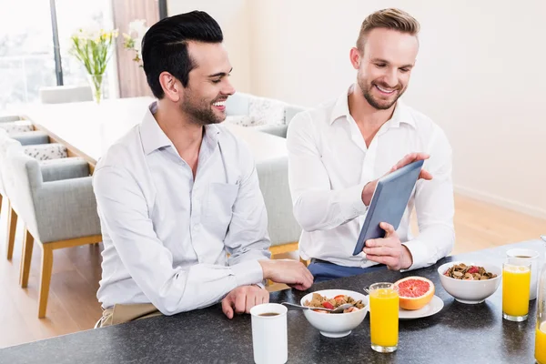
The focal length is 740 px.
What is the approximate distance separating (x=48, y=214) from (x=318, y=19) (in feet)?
14.6

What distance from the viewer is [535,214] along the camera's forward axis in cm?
502

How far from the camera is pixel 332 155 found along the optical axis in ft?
7.35

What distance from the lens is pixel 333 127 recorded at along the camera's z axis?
7.42ft

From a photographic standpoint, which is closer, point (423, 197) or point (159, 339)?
point (159, 339)

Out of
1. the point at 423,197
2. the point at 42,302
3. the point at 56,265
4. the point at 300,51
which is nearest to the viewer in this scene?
the point at 423,197

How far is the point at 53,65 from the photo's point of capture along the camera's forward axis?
8617 millimetres

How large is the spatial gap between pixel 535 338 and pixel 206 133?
1015mm

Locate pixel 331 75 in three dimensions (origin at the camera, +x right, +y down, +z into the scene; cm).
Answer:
(57, -104, 714)

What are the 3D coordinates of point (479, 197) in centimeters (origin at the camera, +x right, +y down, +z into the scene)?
(155, 11, 552)

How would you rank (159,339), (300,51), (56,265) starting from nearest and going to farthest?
(159,339) → (56,265) → (300,51)

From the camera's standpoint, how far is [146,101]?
21.7 ft

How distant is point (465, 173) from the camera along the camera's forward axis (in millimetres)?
5625

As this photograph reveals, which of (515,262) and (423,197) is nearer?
(515,262)

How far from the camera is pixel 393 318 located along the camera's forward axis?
4.69ft

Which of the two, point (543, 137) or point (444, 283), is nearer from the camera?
point (444, 283)

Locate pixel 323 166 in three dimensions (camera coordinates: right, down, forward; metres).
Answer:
(0.15, -0.05, 2.24)

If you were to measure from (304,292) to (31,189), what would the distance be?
6.78 feet

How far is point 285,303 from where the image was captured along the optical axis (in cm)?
167

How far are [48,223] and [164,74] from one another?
1.75 m

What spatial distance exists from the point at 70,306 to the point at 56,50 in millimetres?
5487

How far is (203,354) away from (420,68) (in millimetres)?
4793

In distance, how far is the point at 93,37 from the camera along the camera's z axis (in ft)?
17.3
